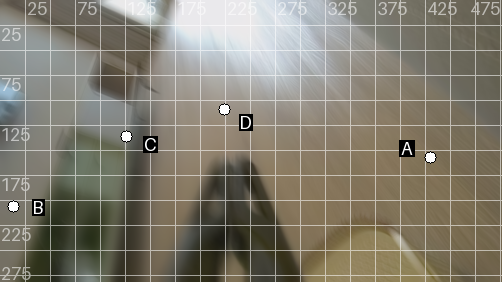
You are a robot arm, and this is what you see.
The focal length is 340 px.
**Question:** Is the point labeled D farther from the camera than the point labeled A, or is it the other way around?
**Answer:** The point labeled D.

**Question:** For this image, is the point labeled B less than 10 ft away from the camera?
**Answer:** Yes.

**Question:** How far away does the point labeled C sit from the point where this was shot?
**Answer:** Roughly 6.5 ft.

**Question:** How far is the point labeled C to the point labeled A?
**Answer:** Roughly 5.8 ft.

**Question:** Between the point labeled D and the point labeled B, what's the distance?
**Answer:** Roughly 3.9 ft.

